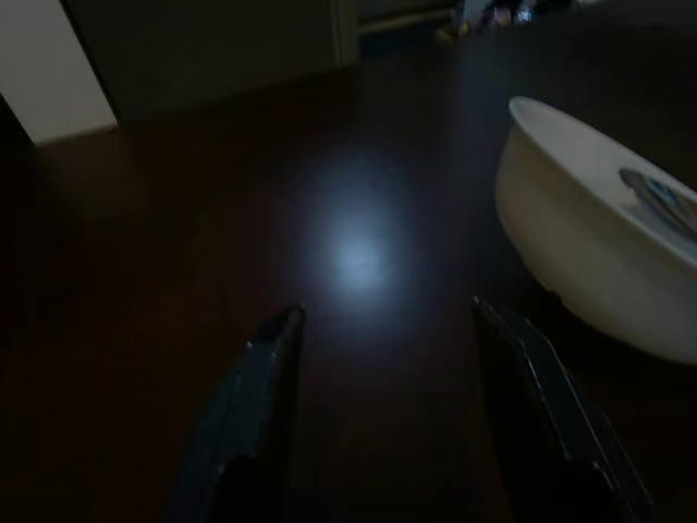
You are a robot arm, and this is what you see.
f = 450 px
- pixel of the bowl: x=594, y=250
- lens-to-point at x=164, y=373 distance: 7.3 in
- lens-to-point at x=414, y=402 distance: 6.4 in
